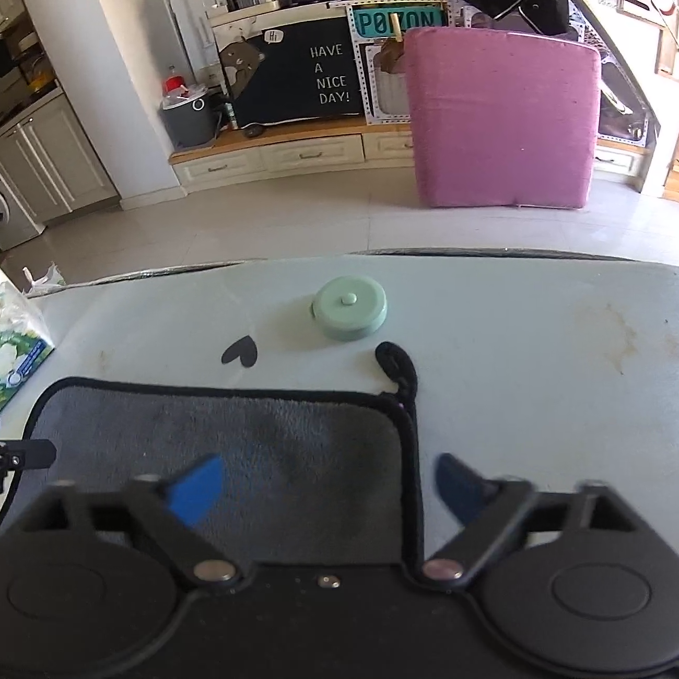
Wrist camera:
(1) How wide should I open the fingers to get around the round green tape measure at [350, 308]?
A. 53 mm
B. 31 mm
Solution: A
(2) What's the range from the camera to the round green tape measure at [350, 308]?
A. 261 mm
B. 56 mm
C. 121 mm
D. 563 mm
Solution: A
